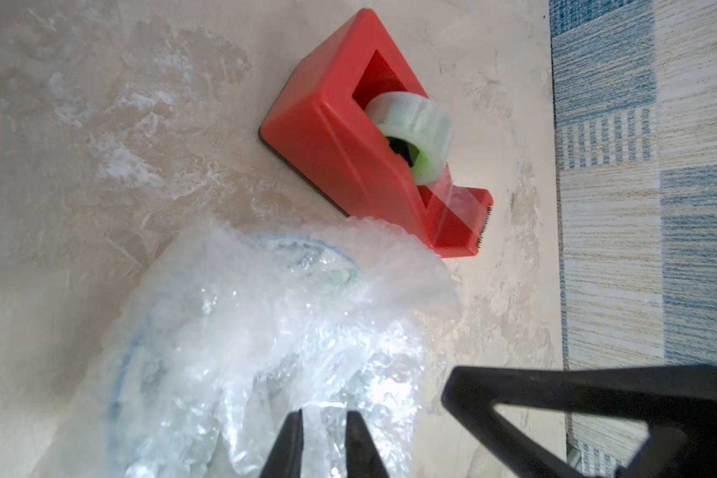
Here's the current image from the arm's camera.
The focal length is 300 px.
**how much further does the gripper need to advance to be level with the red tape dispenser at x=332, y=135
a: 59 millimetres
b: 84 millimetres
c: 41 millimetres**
b

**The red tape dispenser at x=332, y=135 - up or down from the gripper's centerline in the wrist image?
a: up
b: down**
a

